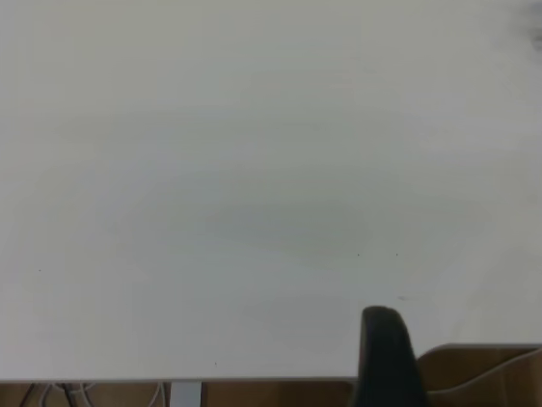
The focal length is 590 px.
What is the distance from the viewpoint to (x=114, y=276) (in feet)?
1.60

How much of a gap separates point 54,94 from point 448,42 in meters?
0.38

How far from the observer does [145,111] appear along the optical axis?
554 millimetres

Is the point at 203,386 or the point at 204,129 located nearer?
the point at 204,129

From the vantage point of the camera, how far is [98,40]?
23.20 inches

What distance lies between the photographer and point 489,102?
549mm

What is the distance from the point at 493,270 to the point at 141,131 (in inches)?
12.98

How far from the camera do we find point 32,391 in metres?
1.25

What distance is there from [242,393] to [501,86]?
88.0cm

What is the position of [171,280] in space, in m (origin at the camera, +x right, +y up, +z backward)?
(-0.082, -0.063, -0.485)

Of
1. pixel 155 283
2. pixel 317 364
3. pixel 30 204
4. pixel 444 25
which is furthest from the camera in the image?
pixel 444 25

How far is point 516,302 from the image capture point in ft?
1.54

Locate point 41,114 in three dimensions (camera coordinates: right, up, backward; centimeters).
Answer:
(-21.0, 8.2, -55.5)

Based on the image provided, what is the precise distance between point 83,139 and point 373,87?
0.27 m

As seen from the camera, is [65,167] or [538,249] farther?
[65,167]

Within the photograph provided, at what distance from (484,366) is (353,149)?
3.038ft

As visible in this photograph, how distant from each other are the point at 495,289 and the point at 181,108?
0.32 metres

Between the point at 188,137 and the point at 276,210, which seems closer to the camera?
the point at 276,210

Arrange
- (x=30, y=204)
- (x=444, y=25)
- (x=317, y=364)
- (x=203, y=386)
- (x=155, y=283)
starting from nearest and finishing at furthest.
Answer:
(x=317, y=364) < (x=155, y=283) < (x=30, y=204) < (x=444, y=25) < (x=203, y=386)

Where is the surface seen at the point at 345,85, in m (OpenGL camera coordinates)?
(0.071, 0.112, -0.561)

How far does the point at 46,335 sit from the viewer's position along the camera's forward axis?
470mm

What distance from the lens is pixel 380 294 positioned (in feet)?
1.56

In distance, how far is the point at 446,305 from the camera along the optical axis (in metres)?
0.47
